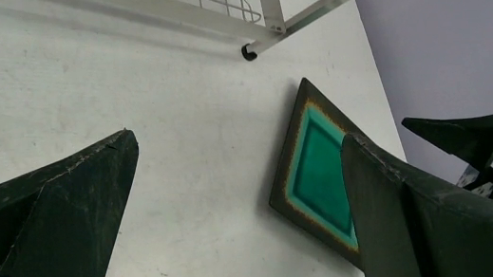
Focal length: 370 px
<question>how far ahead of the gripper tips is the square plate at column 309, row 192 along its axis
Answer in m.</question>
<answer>About 0.130 m.</answer>
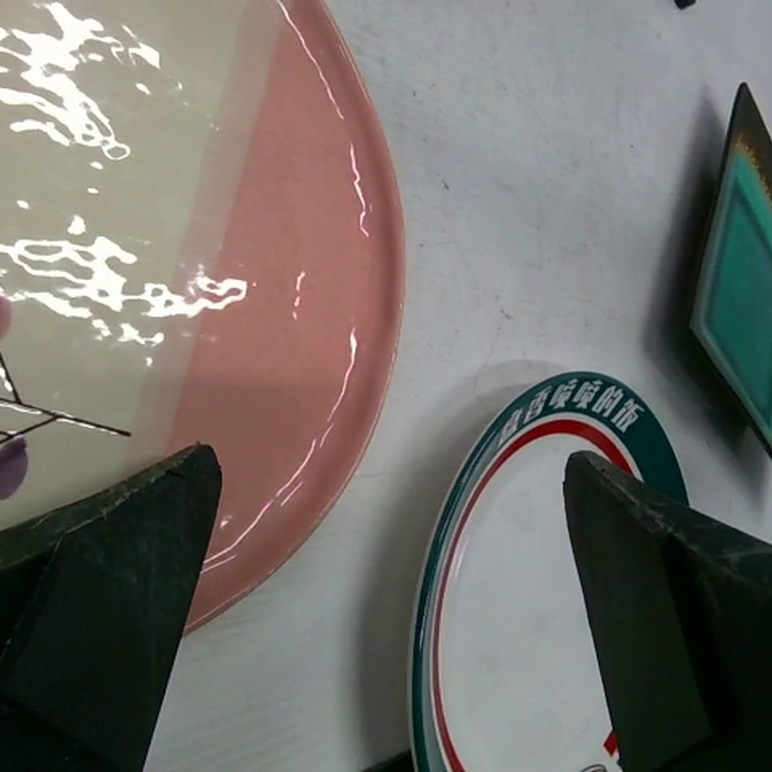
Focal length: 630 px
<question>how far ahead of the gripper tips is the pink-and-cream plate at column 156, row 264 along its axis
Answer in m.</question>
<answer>About 0.045 m.</answer>
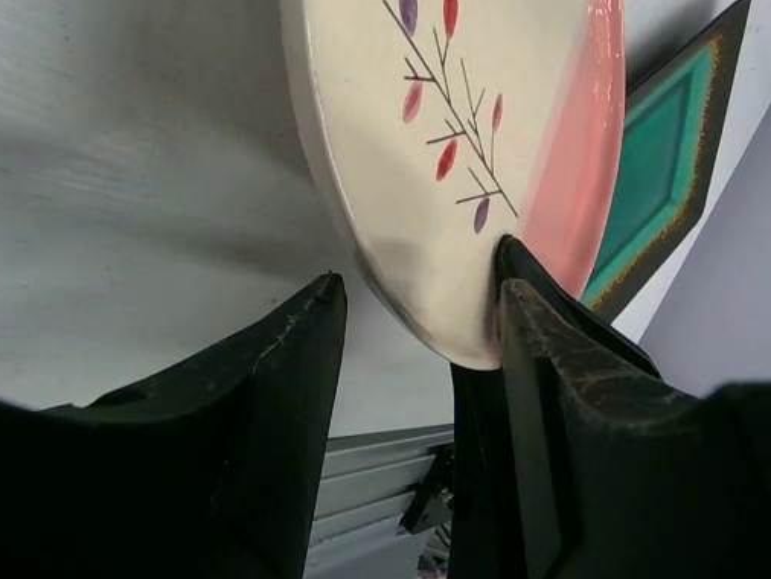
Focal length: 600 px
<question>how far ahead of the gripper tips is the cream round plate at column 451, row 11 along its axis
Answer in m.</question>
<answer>About 0.066 m.</answer>
